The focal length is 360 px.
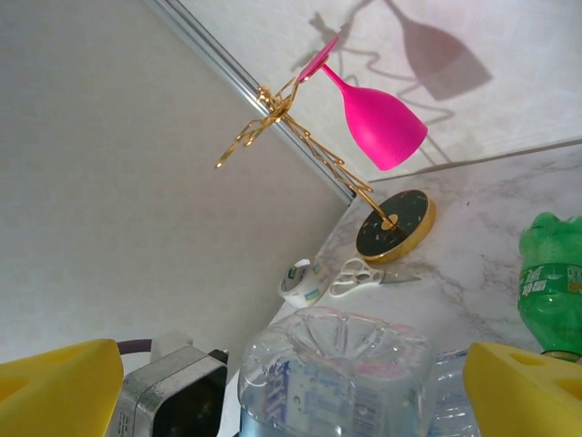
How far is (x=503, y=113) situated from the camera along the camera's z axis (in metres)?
0.50

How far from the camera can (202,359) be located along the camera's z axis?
170mm

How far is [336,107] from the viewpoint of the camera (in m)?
0.70

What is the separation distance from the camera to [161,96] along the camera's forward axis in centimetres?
72.4

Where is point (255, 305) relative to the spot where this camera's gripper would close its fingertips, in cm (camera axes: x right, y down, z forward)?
(-8.1, 15.3, 71.6)

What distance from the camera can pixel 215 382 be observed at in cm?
16.6

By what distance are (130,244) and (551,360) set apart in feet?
2.34

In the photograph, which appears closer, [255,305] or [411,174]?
[411,174]

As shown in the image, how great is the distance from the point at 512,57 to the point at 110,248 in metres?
0.70

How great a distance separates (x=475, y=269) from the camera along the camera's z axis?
1.468 ft

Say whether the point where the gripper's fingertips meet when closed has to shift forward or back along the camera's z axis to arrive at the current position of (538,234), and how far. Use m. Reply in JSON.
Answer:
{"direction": "forward", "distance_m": 0.252}

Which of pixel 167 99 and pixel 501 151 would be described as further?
pixel 167 99

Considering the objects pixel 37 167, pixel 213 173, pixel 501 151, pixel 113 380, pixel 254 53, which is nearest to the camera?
pixel 113 380

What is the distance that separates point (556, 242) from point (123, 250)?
0.67 meters

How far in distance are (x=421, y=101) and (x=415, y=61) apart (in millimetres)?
74

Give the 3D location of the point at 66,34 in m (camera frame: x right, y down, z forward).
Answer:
(-0.406, -0.340, 0.643)

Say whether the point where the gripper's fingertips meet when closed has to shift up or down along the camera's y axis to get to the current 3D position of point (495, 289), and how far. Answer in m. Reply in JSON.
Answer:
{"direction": "down", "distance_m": 0.041}

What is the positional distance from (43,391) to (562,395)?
0.312ft

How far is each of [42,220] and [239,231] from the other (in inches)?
14.51

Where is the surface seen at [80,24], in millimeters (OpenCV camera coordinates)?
(-388, -364, 654)

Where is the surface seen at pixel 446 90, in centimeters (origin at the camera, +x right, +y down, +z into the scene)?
(22.8, -19.1, 52.0)

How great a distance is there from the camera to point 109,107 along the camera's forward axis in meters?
0.68

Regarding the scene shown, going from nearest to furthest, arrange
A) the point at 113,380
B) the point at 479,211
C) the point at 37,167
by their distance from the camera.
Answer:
1. the point at 113,380
2. the point at 479,211
3. the point at 37,167

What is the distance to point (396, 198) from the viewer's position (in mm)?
661

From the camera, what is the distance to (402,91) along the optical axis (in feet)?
1.87

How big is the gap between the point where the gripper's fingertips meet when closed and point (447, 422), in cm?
32.4

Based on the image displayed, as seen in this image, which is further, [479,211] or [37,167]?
[37,167]
